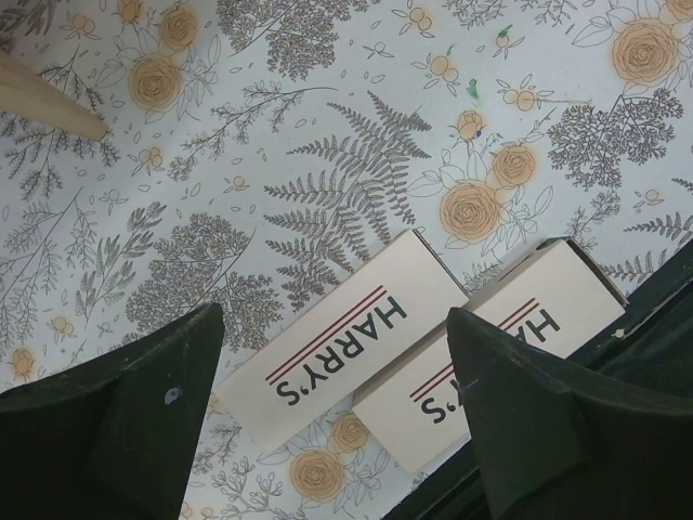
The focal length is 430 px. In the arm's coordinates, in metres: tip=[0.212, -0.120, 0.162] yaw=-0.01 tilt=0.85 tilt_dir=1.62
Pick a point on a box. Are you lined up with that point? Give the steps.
Box: pixel (403, 293)
Where the gripper would land if it went straight down: (350, 287)
Gap right in the image ≈ 0.032 m
Gap up in the image ≈ -0.003 m
Image right, in the arm's axes = (cos(yaw), sin(yaw)) = (cos(-0.01), sin(-0.01)) = (1.000, -0.010)
Image up, in the arm's axes = (-sin(yaw), cos(yaw)) = (0.010, 1.000)
Move = gap right × image right + gap up × image up = 0.032 × (1.000, -0.010) + (-0.003) × (0.010, 1.000) = (0.032, -0.003) m
Target = tip + move = (0.212, -0.120) + (0.032, -0.003) = (0.244, -0.123) m
Distance to move = √(0.032² + (-0.003)²) = 0.032 m
Lined up (within 0.02 m)? 0.032 ≥ 0.02, so no
